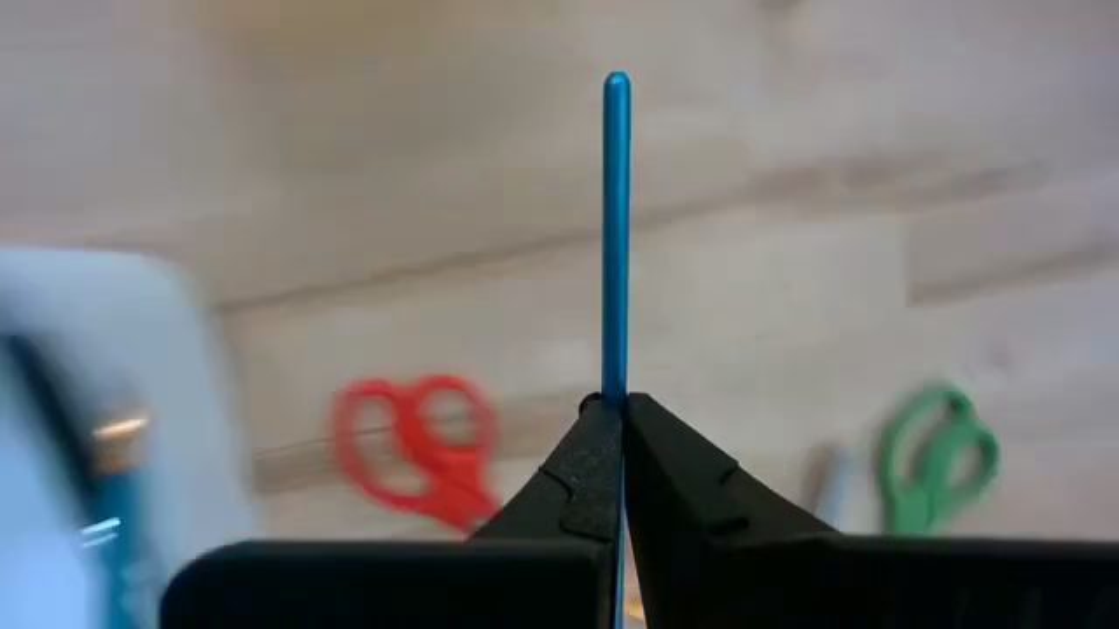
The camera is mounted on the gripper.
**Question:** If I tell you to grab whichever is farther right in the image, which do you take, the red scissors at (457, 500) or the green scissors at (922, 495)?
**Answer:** the green scissors

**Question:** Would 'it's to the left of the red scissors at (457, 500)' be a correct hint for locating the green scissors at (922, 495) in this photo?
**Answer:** no

